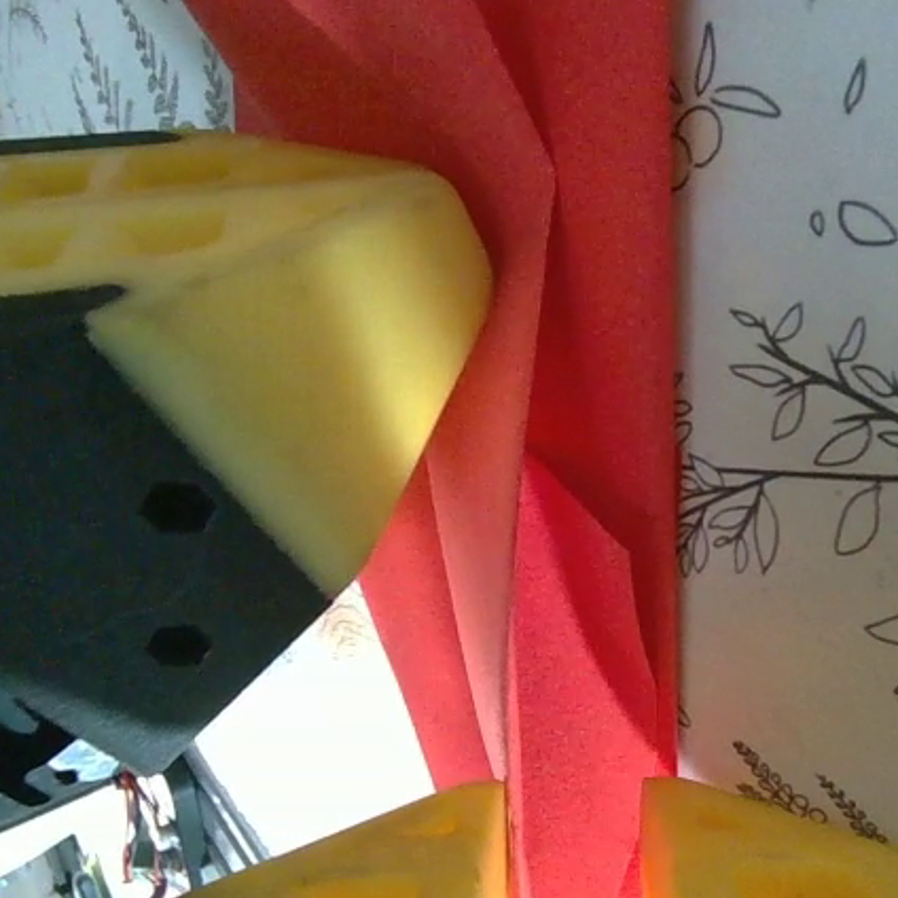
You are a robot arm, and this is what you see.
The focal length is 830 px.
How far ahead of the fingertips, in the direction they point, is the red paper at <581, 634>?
~1.1 centimeters
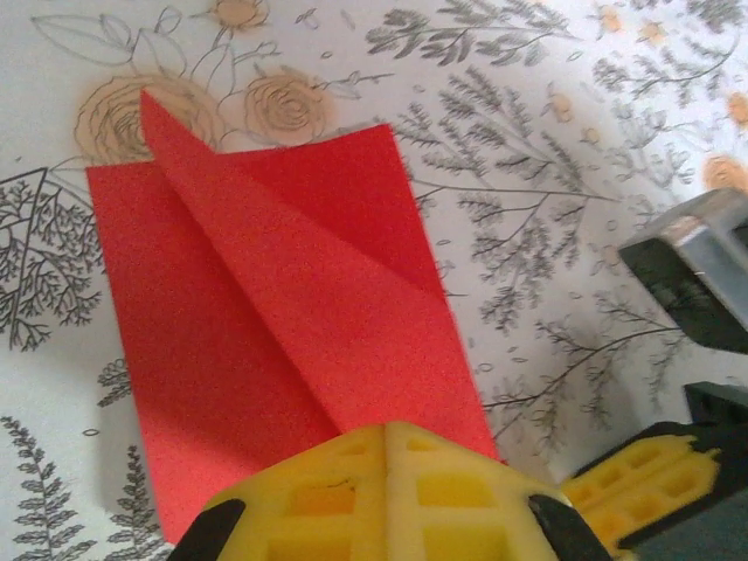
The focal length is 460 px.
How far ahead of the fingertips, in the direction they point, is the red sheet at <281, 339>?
~3.5 centimeters
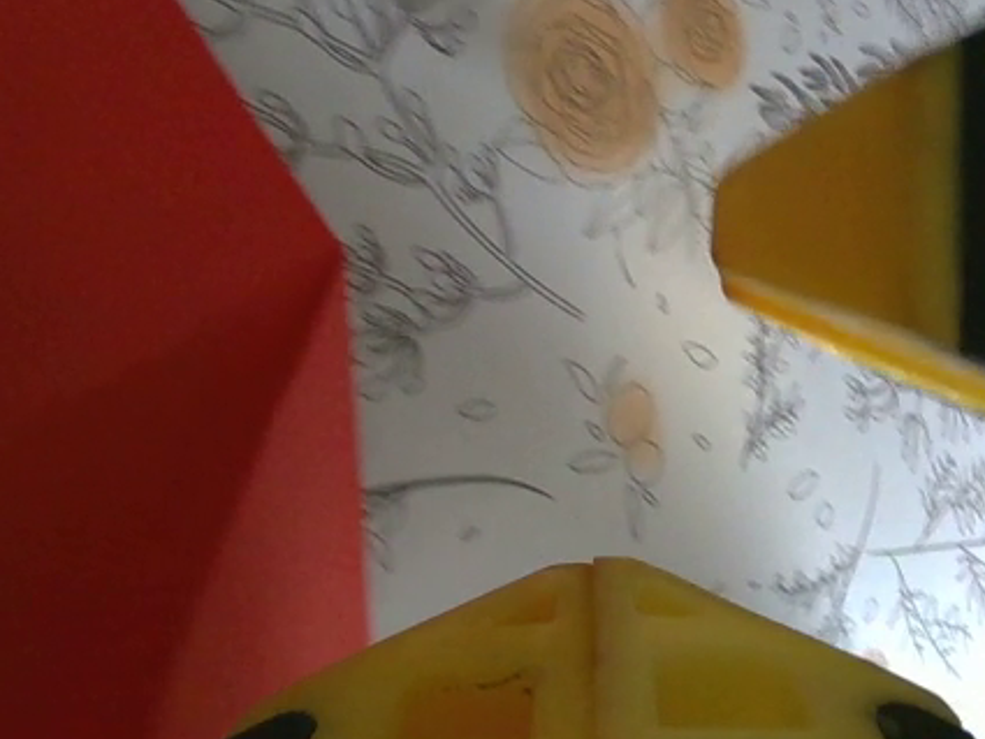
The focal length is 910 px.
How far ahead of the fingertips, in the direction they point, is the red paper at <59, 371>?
~1.8 centimeters
